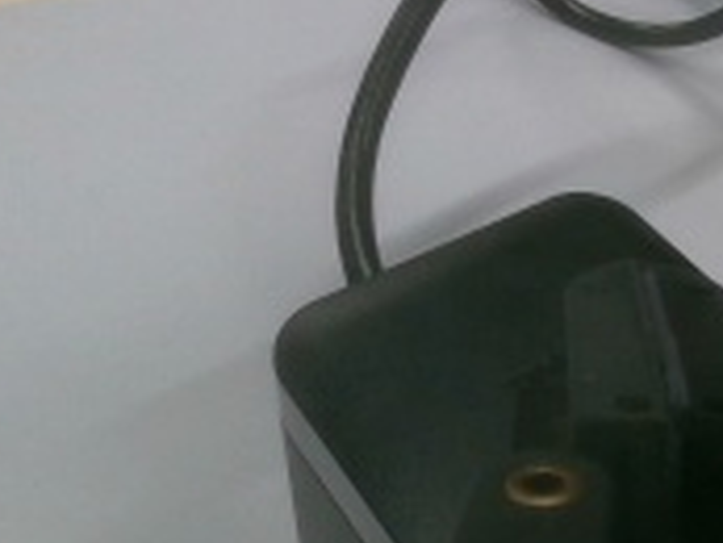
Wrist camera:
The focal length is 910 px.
Query: Depth reading at the surface at (557, 361) (mm)?
Result: 95
Query: distance from camera to the cube at pixel (461, 311) (mm)?
Result: 120
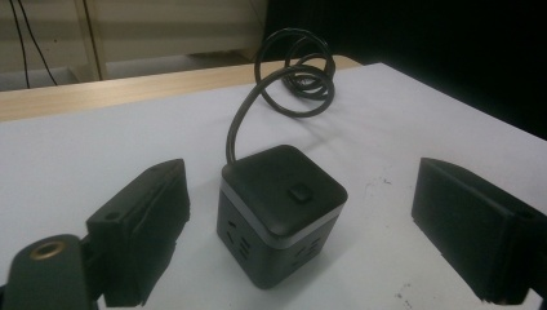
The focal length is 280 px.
Query: Depth reading at the cube at pixel (278, 213) (mm)?
Result: 144
Query: distance from camera to the surface at (427, 194) (mm)?
Result: 91
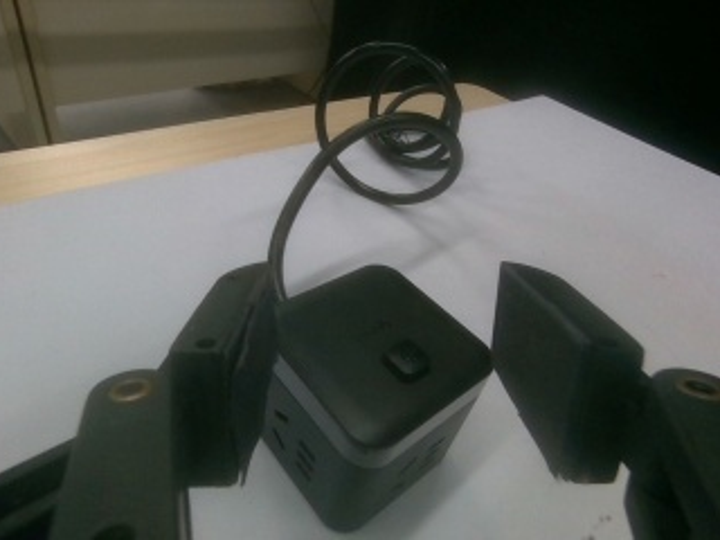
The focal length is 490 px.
Query: Depth reading at the cube at pixel (379, 381) (mm)?
Result: 142
Query: distance from camera to the surface at (673, 190) (mm)?
Result: 427
